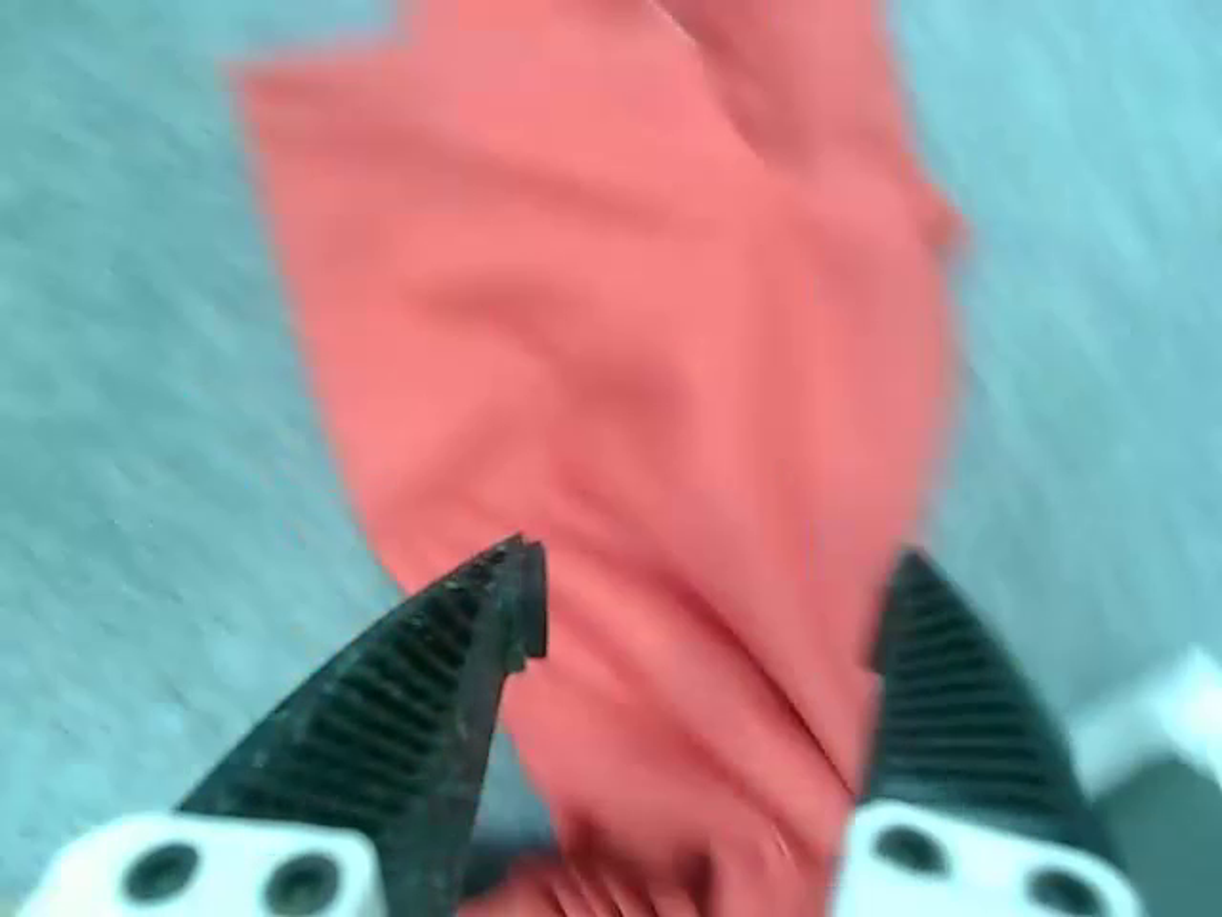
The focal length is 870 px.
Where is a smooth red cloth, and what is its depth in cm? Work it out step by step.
Position in the image: (632, 383)
Endpoints: (338, 458), (932, 458)
Size in pixels = 932 − 338 = 594 px
Real size ≈ 16.3 cm
Distance from the camera = focal length × real size / size in pixels = 870 × 16.3 / 594 = 23.9 cm
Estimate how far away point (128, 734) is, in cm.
24.6
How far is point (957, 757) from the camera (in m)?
0.088
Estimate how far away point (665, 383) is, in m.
0.228
